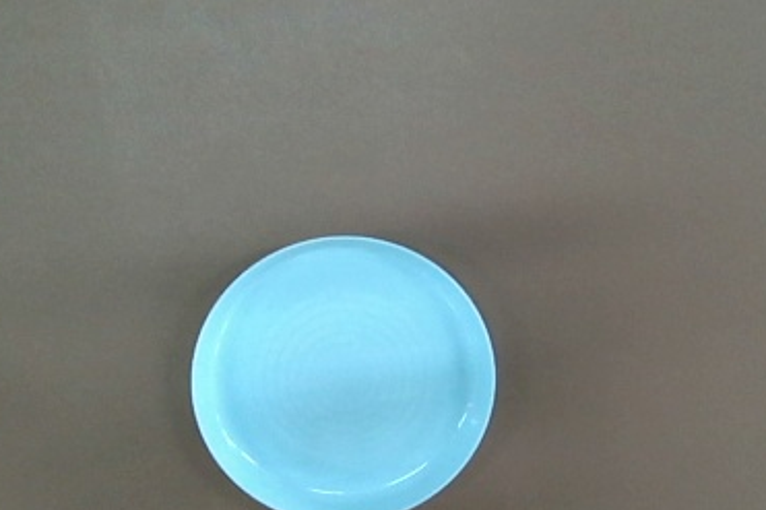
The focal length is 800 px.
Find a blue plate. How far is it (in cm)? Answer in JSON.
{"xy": [341, 360], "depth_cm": 50.1}
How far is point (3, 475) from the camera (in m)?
0.491
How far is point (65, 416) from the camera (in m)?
0.486
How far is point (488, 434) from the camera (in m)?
0.530
